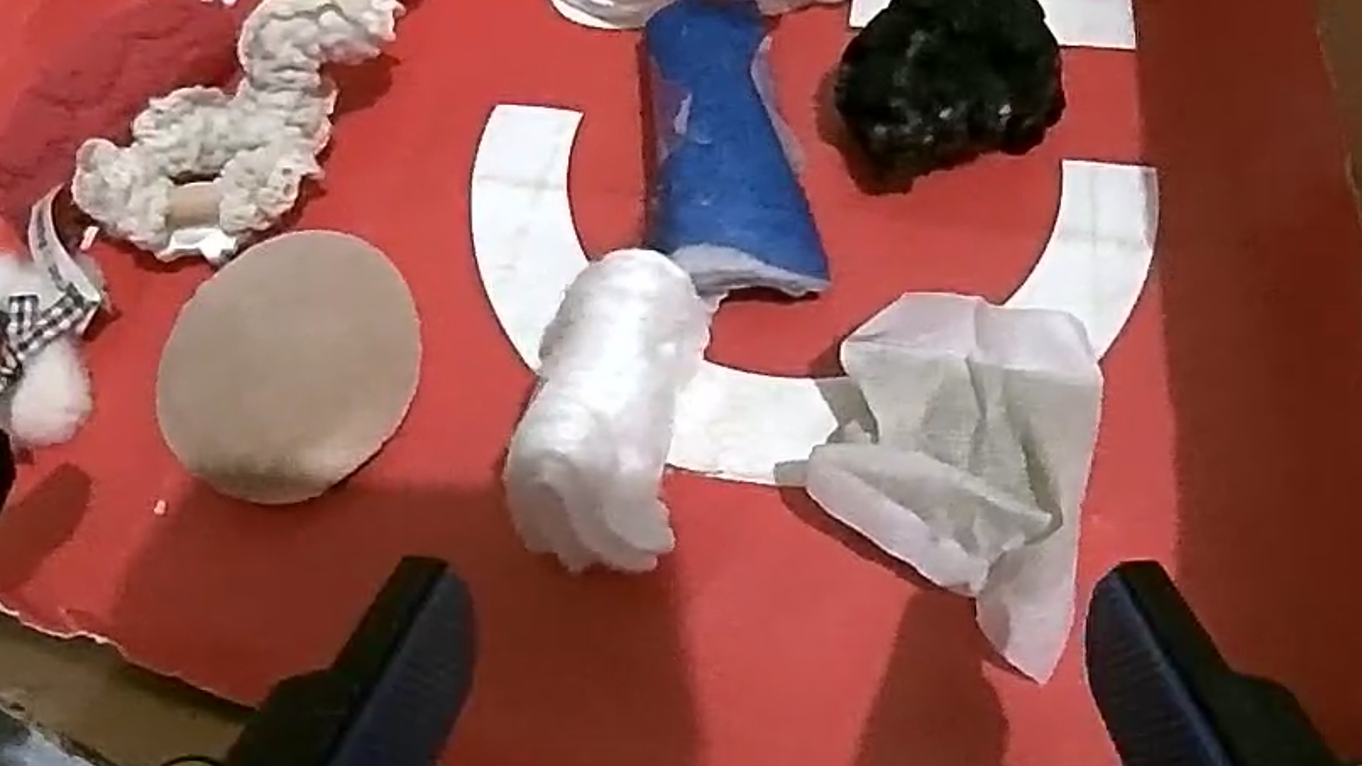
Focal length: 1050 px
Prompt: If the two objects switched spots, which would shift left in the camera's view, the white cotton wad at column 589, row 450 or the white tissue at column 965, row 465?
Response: the white tissue

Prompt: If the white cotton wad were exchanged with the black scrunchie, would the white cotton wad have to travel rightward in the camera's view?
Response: yes

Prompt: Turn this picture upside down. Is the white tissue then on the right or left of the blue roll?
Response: left

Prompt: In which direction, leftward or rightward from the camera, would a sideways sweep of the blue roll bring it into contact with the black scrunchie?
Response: rightward

